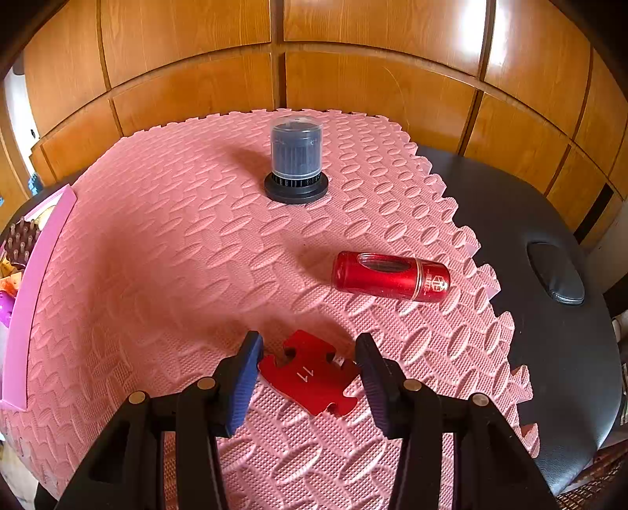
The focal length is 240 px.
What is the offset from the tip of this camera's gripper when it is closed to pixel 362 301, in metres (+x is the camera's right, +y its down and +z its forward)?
(0.032, -0.019, 0.015)

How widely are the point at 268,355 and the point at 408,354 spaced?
78mm

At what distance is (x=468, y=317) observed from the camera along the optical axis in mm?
137

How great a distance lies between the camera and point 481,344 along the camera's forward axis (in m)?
0.125

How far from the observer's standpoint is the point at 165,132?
32.8cm

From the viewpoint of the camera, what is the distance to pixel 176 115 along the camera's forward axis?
0.357 metres

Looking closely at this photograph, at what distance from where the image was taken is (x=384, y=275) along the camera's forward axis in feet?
0.418

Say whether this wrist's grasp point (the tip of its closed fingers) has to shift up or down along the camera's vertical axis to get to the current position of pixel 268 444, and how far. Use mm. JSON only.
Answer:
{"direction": "down", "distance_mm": 46}

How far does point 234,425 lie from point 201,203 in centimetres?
19.0

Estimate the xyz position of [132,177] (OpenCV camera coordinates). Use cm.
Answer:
(-23.4, -12.8, 23.7)

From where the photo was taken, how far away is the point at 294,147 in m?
0.163

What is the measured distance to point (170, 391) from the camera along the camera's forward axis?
0.106 metres

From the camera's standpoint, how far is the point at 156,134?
0.328 metres

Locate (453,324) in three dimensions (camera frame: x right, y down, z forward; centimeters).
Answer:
(9.4, 3.3, 13.5)

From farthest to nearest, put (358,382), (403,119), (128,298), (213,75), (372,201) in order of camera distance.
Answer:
(403,119), (213,75), (372,201), (128,298), (358,382)

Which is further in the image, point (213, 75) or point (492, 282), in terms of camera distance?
point (213, 75)

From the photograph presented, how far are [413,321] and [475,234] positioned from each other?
0.131m

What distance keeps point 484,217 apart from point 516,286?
0.327 ft

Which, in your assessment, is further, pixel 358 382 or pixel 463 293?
pixel 463 293

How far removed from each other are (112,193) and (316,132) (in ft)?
0.859

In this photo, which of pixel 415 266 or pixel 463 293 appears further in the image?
pixel 463 293

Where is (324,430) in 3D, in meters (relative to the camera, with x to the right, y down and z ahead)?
(0.008, 0.076, 0.100)

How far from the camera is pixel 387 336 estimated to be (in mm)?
131

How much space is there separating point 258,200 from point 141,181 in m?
0.171

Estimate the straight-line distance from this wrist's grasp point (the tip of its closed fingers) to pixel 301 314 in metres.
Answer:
0.017

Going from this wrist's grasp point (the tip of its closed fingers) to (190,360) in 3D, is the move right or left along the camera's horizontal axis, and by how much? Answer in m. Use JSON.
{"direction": "left", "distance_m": 0.067}

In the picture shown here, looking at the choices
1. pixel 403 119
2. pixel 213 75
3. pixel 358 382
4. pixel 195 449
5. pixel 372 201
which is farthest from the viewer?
pixel 403 119
